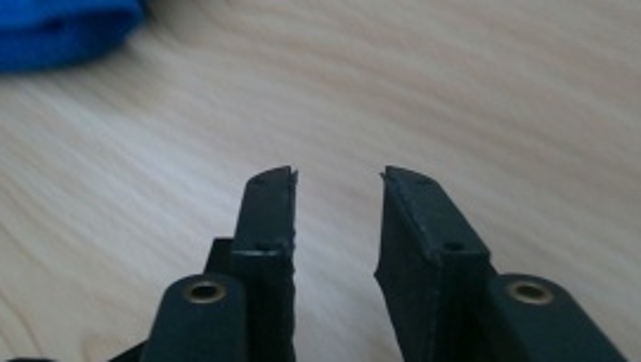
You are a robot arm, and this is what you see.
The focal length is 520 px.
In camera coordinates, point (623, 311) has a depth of one hundred thirty-one millimetres.
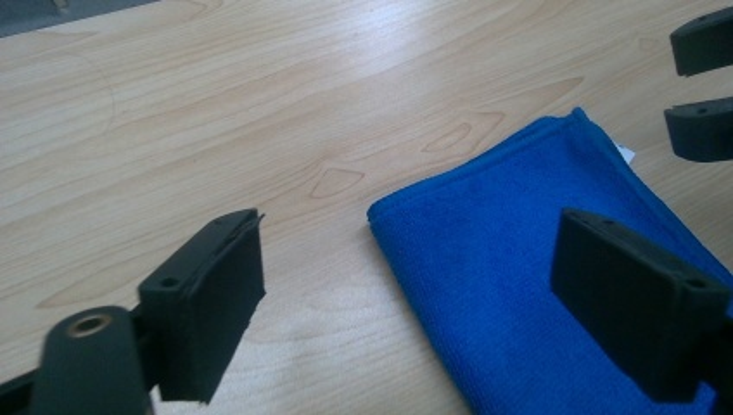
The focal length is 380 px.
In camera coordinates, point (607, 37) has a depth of two hundred seventy-five millimetres.
